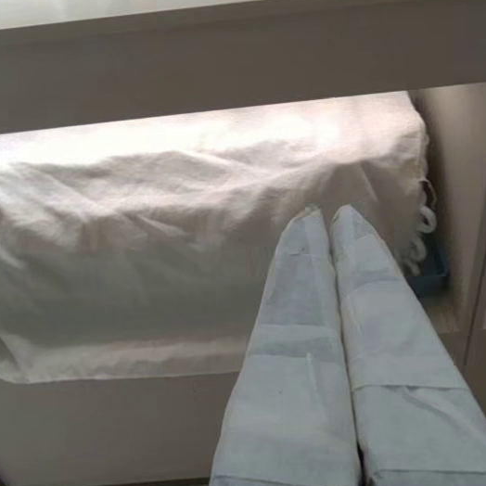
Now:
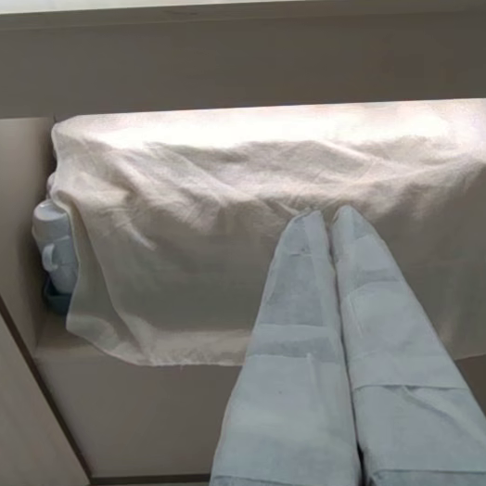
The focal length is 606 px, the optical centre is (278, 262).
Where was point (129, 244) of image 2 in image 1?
out of view
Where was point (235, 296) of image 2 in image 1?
[109, 310]
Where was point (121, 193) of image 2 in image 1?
out of view
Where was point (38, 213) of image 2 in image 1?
out of view
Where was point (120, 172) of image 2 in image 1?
out of view
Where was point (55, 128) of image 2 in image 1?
out of view
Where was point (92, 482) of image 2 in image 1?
out of view
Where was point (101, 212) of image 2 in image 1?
out of view
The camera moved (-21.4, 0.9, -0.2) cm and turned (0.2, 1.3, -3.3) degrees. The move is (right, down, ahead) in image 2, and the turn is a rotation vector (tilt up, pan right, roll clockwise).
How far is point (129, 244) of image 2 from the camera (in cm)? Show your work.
In image 1: out of view, so can't triangulate
Depth by eye ≈ 87.0 cm
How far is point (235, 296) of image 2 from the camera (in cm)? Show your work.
In image 1: (109, 310)
Lens distortion: small
Without the rotation = (109, 310) rotated by (-0.2, -1.3, 3.3) degrees = (91, 302)
Shift in x = 91 − 235 = -144 px
Pixels from centre = 91 − 278 = -187 px
Depth = (focal length × move right − pixels from centre × move ahead) ÷ shift = (606 × (-21.4) − (-187) × (-0.2)) ÷ (-144) = (-12968.4 − 37.4) ÷ (-144) = -13005.8 ÷ (-144) = 90.3 cm
